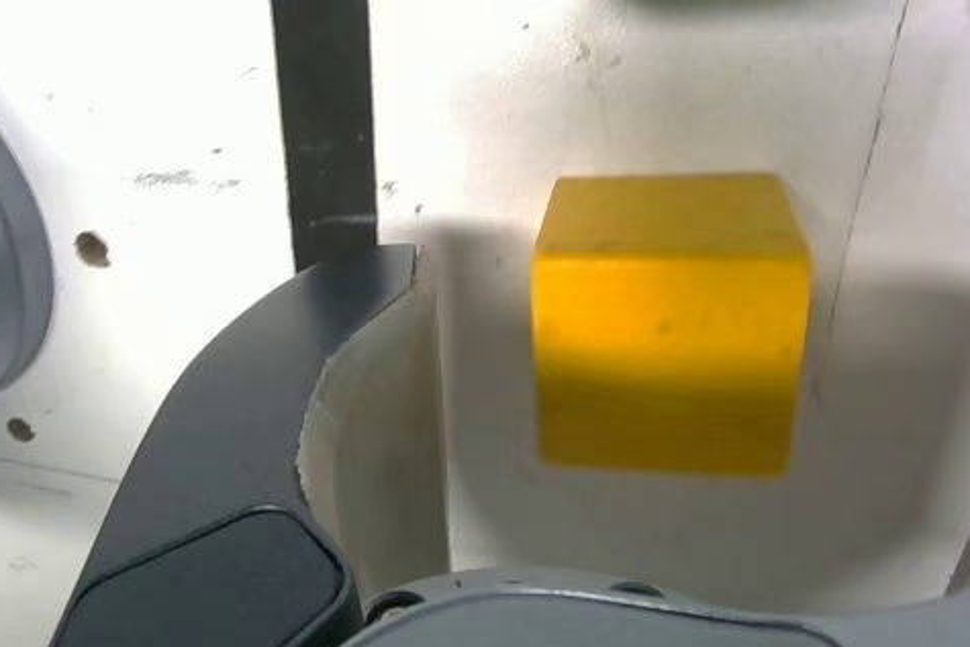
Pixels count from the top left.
Operator: How far back from the lens is the yellow block at (668, 280)?
Robot: approx. 11.8 cm
Operator: Looking at the yellow block at (668, 280), how wide is it?
Robot: approx. 4.0 cm
